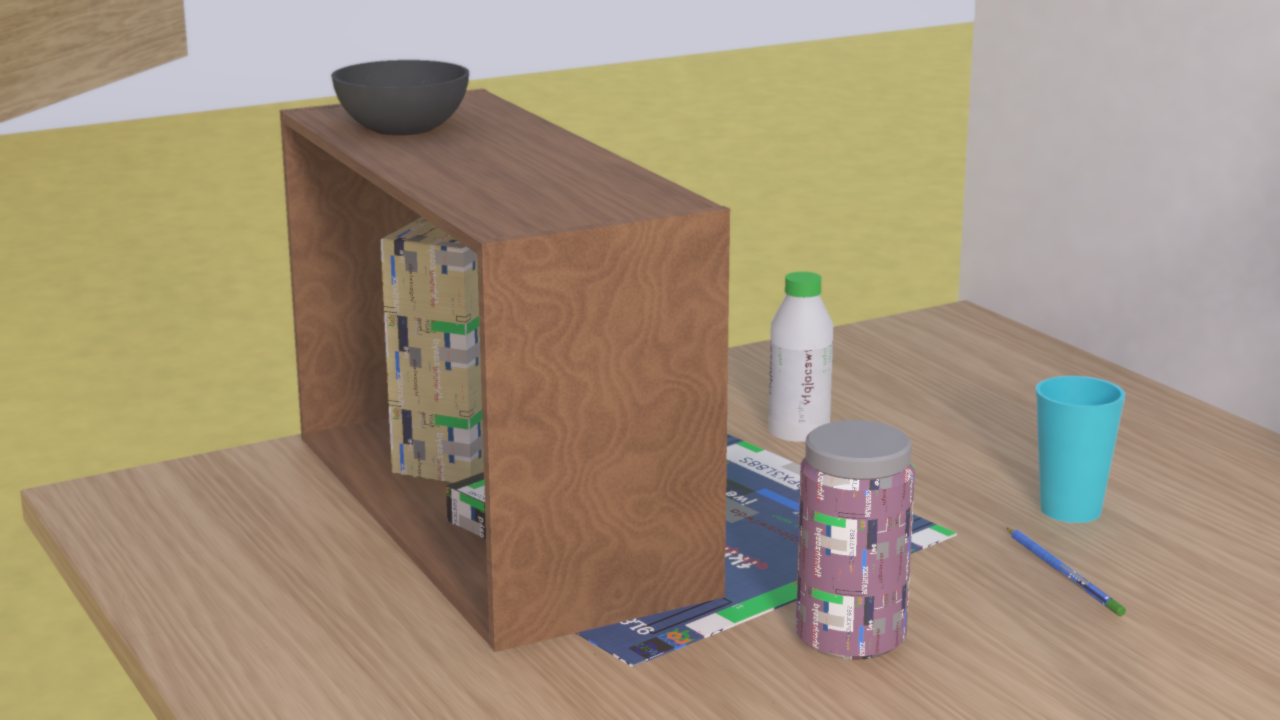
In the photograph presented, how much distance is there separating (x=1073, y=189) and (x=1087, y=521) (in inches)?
17.25

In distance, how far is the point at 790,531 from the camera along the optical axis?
57.14 inches

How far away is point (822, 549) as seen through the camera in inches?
49.08

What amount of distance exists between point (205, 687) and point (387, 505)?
0.270 meters

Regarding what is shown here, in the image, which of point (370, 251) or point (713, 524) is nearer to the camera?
point (713, 524)

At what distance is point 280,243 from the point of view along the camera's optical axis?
449.6 centimetres

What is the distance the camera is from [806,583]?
1.267 meters

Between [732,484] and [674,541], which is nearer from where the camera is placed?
[674,541]

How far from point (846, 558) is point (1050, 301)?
27.30 inches

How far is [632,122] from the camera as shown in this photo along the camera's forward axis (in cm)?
563.3

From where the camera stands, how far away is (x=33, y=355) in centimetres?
378.8

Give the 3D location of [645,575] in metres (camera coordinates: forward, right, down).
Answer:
(1.315, 0.004, 0.145)

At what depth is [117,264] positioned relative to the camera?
434.6 centimetres

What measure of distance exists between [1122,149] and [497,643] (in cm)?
79.0

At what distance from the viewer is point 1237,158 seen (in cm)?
162.2

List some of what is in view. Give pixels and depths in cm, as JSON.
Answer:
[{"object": "pen", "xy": [1068, 572], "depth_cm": 137.6}, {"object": "jar", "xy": [854, 539], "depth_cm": 123.5}]

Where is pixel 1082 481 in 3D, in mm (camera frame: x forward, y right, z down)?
(1454, 329, 90)

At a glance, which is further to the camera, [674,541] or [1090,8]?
[1090,8]
